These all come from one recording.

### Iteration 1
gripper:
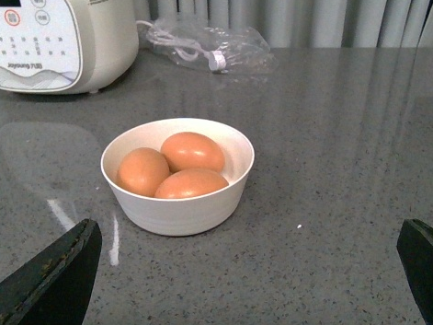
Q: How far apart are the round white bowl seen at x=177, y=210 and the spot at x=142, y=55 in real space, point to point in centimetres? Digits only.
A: 48.4
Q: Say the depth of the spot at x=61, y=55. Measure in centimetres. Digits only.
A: 43.1
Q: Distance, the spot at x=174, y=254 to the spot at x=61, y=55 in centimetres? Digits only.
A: 30.2

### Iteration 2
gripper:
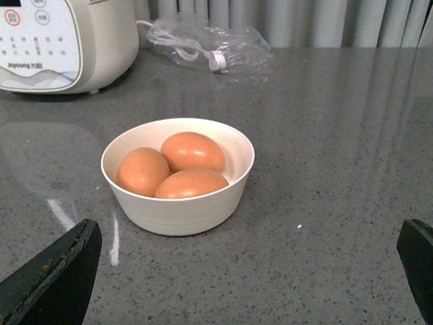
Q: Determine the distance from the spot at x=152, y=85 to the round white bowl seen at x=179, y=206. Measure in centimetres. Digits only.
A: 33.5
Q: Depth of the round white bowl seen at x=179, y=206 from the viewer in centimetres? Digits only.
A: 23.9
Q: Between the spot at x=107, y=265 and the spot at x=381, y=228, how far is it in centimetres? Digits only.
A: 20.2
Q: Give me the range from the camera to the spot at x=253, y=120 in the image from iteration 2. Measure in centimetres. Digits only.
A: 43.3
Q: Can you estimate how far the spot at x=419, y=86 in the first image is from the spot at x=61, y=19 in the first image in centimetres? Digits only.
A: 48.7
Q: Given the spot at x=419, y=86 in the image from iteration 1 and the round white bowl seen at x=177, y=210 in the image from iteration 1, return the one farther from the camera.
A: spot at x=419, y=86 in the image from iteration 1
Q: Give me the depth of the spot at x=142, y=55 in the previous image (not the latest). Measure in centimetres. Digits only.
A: 65.7
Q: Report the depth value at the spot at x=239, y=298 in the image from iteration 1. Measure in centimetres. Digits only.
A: 22.8
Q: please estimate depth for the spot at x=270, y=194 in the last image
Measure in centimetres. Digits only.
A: 31.4
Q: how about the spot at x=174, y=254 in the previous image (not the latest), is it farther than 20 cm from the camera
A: Yes
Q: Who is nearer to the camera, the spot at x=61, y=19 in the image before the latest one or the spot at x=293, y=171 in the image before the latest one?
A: spot at x=293, y=171 in the image before the latest one
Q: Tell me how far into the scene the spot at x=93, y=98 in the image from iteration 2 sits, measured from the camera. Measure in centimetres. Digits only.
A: 49.5
